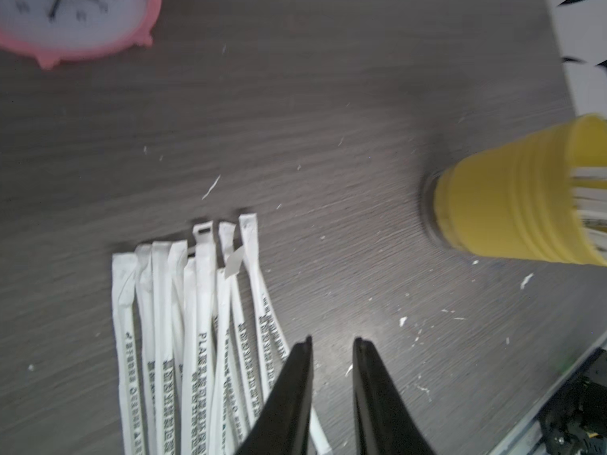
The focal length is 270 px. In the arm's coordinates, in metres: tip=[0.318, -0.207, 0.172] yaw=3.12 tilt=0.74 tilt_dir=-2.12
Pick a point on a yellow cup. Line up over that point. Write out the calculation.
Yellow cup: at (503, 201)
Spot straight below the gripper: (329, 357)
Offset right in the image ≈ 0.186 m
Offset up in the image ≈ 0.074 m
Image right, in the arm's axes = (cos(yaw), sin(yaw)) = (cos(3.12), sin(3.12)) = (-1.000, 0.022)
Image up, in the arm's axes = (-sin(yaw), cos(yaw)) = (-0.022, -1.000)
Move = offset right × image right + offset up × image up = 0.186 × (-1.000, 0.022) + 0.074 × (-0.022, -1.000) = (-0.188, -0.070) m
Goal = tip + move = (0.318, -0.207) + (-0.188, -0.070) = (0.130, -0.277) m
Length of the move = √((-0.188)² + (-0.070)²) = 0.201 m
Lined up before moving (within 0.02 m)? 0.201 ≥ 0.02, so no
